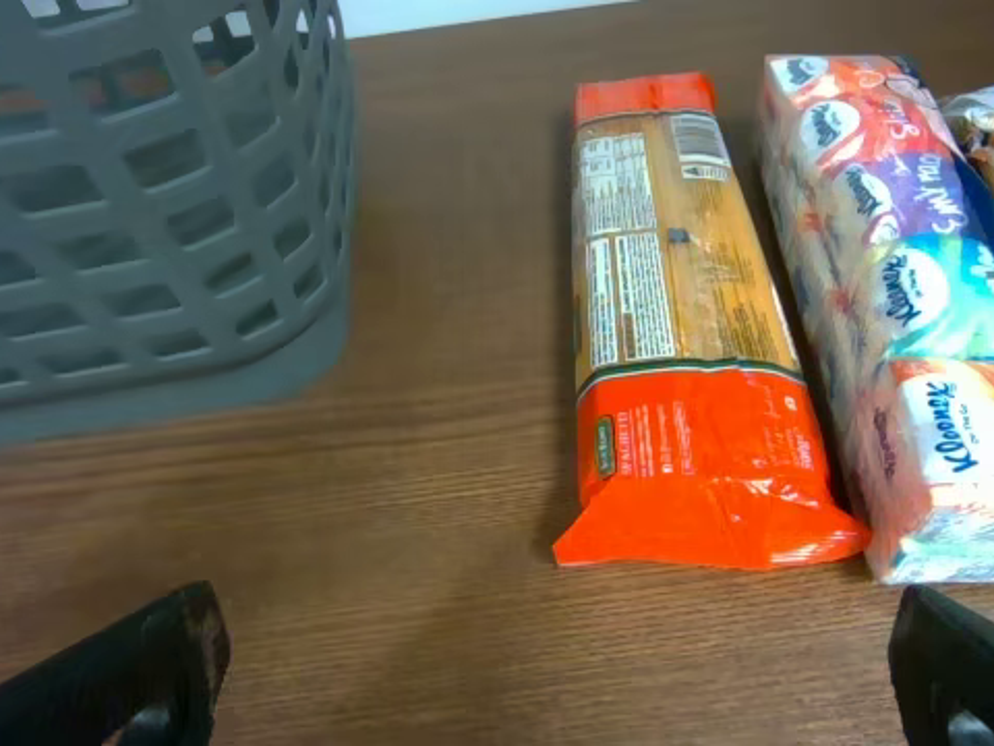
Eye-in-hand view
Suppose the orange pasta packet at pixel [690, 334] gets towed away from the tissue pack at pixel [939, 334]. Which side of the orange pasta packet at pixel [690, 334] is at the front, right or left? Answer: Left
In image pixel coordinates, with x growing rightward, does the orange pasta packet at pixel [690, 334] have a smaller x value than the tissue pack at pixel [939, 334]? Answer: Yes
